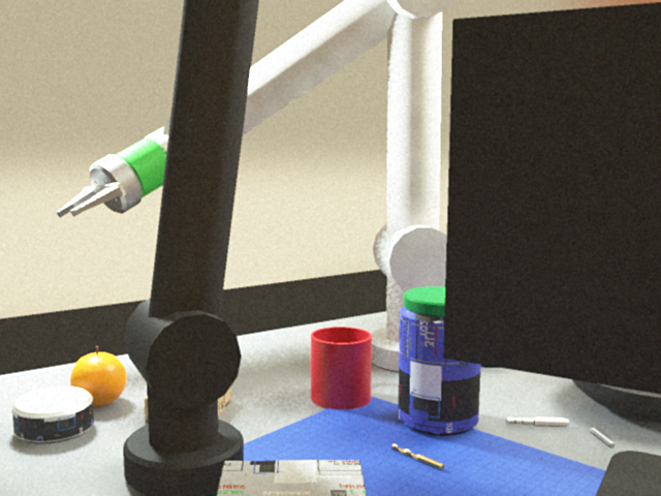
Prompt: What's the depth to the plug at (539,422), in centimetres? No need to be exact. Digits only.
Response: 83

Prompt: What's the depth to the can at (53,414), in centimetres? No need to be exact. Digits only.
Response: 76

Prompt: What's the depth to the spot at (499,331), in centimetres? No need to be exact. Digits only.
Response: 71

